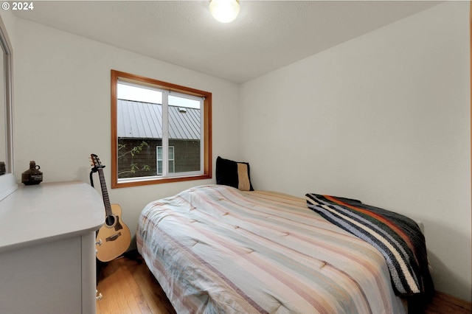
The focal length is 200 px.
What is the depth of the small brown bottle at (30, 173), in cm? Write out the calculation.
Edges: (32, 160), (32, 185)
Physical size ≈ 19.4 cm
Apparent size = 185 - 160 = 25 px
Distance = focal length · physical size / apparent size = 200 · 19.4 / 25 = 155.2 cm
